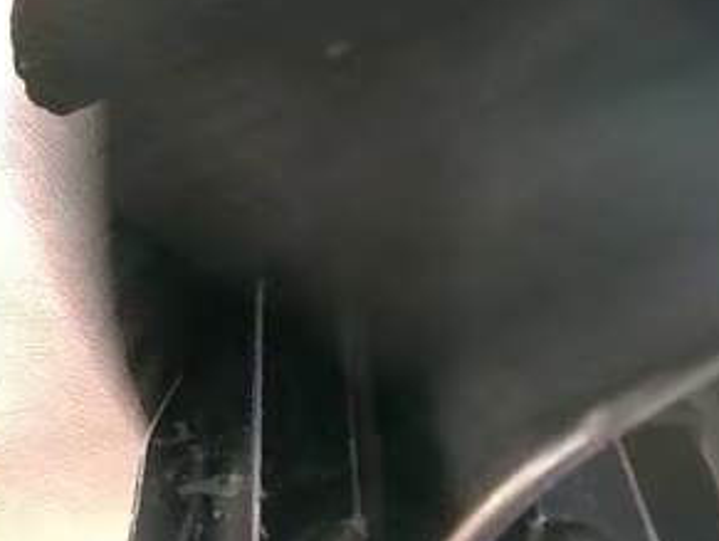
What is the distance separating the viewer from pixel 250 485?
0.204 ft

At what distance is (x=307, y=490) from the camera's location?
0.215 ft

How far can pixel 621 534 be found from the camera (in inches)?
2.46

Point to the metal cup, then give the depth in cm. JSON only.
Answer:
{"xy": [579, 482], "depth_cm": 6.5}

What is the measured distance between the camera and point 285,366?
6.8 cm

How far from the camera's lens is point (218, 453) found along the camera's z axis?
63 millimetres

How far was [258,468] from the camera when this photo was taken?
64mm

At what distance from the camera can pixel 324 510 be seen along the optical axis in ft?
0.214
